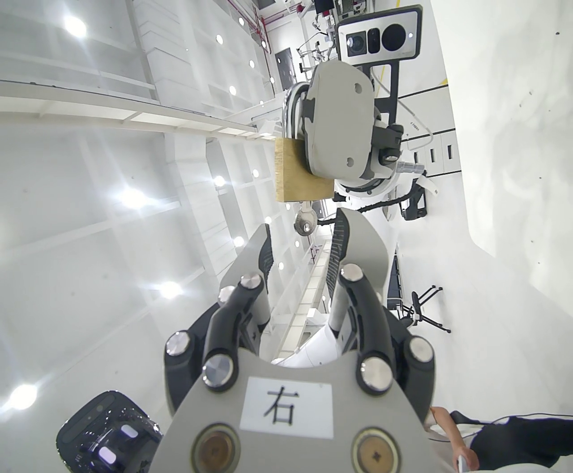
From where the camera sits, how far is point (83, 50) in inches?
106.83

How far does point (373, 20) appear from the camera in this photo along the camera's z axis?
20.9 cm

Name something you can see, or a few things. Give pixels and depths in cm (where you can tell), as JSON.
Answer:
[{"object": "key", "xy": [305, 223]}, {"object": "lock", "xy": [293, 172], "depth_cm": 15.3}]

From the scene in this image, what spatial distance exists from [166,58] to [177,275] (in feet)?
13.787

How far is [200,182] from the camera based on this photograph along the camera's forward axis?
4376 millimetres

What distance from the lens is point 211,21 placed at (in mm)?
5446

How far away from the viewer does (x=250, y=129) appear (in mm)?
5823

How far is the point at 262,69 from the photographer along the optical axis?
7.122 m

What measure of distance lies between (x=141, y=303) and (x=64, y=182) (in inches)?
76.36

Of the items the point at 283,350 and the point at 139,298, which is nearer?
the point at 139,298

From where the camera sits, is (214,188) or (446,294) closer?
(446,294)

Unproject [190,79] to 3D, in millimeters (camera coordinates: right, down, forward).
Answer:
(-2186, -3173, 4503)

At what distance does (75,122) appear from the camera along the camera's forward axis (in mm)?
2466

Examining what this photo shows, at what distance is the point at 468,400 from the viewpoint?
6.329ft

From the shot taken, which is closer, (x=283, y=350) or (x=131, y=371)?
(x=131, y=371)

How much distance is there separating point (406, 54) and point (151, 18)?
19.153 feet

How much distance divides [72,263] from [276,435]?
11.803ft

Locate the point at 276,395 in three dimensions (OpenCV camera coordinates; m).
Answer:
(-0.004, 0.049, 0.060)
